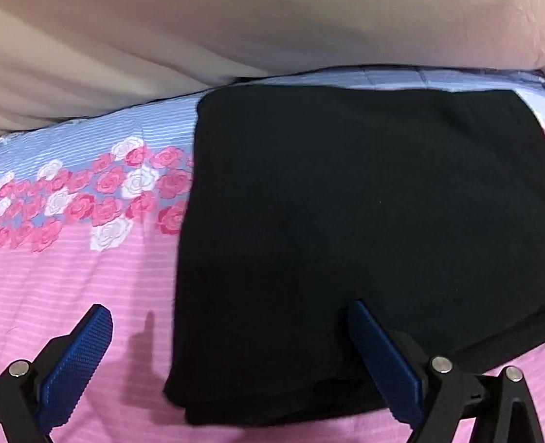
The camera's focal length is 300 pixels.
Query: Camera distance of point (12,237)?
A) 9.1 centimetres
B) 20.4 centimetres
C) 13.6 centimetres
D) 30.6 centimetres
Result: B
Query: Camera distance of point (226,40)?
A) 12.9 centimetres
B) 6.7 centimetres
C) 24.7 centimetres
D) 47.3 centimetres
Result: C
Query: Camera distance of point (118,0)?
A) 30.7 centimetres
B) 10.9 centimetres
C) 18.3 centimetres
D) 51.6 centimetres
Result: C
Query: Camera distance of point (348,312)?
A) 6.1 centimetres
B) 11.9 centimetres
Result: B
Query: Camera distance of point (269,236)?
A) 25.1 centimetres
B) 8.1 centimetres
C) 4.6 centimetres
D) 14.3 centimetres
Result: D
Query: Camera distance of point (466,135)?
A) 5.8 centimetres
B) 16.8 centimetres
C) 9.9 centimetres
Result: B
